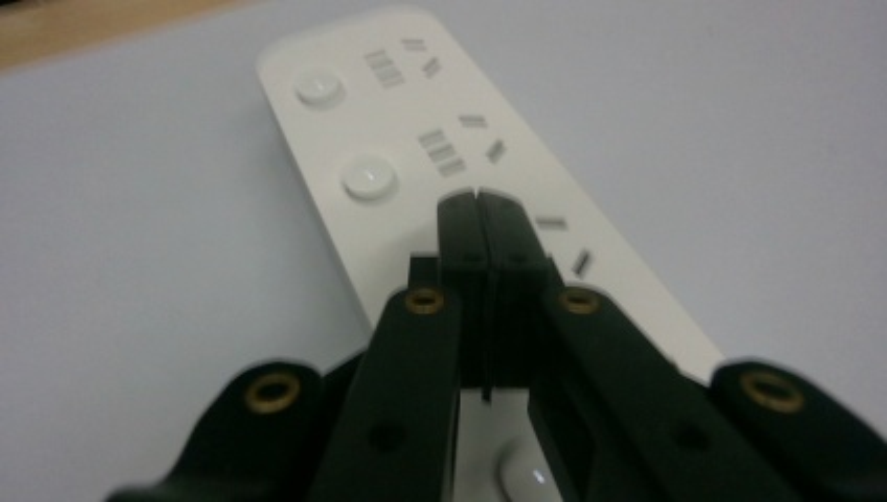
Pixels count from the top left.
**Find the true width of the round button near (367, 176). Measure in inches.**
~0.6 inches.

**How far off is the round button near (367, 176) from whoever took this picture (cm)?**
~12.7 centimetres.

